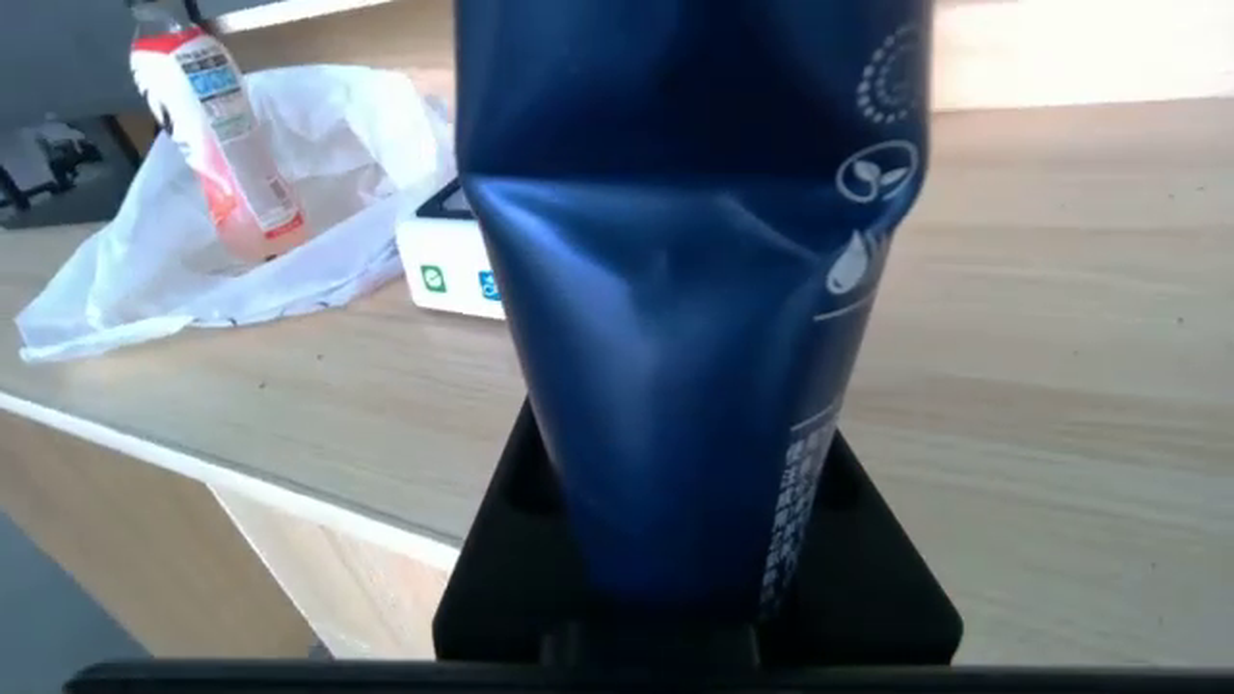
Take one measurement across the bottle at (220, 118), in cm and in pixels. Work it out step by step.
True size ≈ 6.5 cm
Endpoints: (175, 143), (250, 103)
Apparent size = √((250 - 175)² + (143 - 103)²) = 85 px
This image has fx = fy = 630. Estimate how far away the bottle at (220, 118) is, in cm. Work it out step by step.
Distance = focal length × true size / apparent size = 630 × 6.5 / 85 = 48.2 cm
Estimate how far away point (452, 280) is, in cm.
36.4
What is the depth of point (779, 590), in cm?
7.0
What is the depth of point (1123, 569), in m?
0.186
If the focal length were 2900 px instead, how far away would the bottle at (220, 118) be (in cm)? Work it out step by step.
Distance = focal length × true size / apparent size = 2900 × 6.5 / 85 = 221.8 cm
